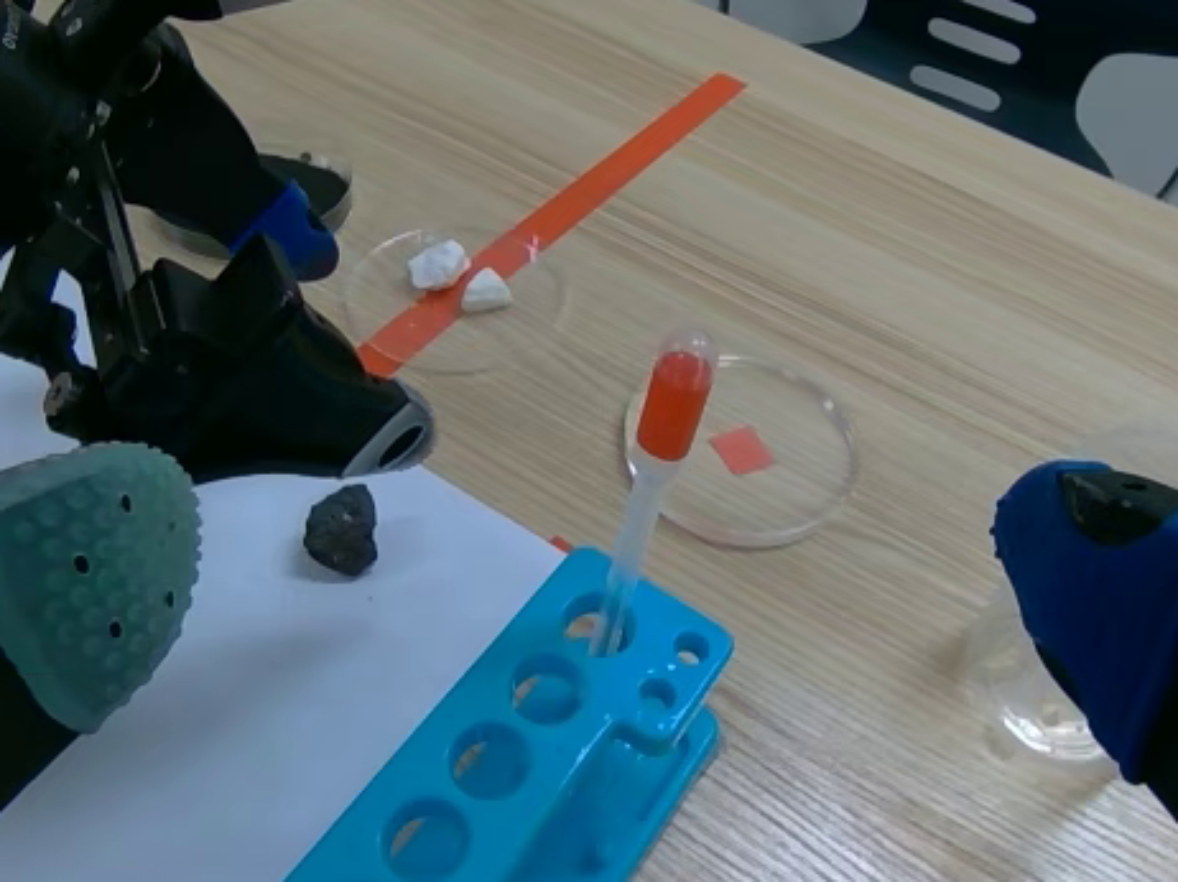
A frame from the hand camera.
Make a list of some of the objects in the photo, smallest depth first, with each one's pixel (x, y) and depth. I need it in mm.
- black rock: [340, 528]; 327 mm
- clear petri dish: [773, 457]; 395 mm
- white rock: [488, 289]; 416 mm
- white rock: [439, 266]; 417 mm
- red tape strip: [432, 314]; 418 mm
- clear petri dish: [373, 289]; 422 mm

